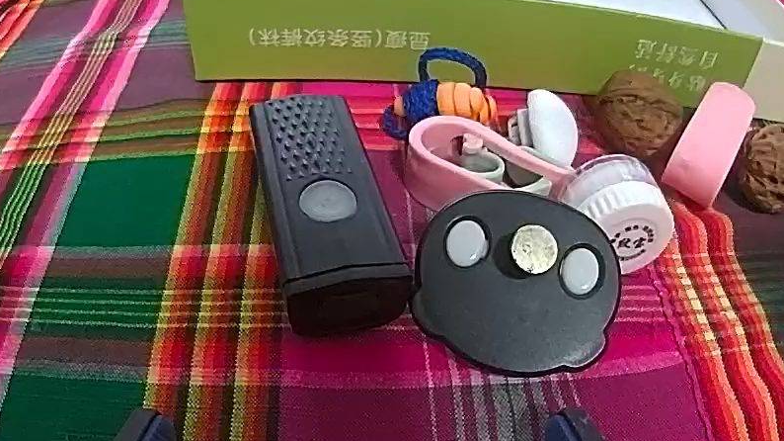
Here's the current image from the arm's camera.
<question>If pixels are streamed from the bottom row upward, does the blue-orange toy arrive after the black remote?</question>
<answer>yes</answer>
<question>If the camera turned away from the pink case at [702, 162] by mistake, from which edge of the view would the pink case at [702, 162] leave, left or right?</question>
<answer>right</answer>
